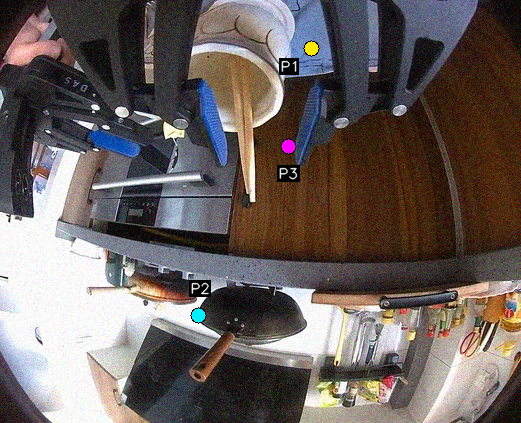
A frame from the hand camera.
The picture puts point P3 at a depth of 15.7 inches.
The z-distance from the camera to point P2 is 20.8 inches.
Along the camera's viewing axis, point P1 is 7.1 inches out.
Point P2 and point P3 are 21.0 inches apart.
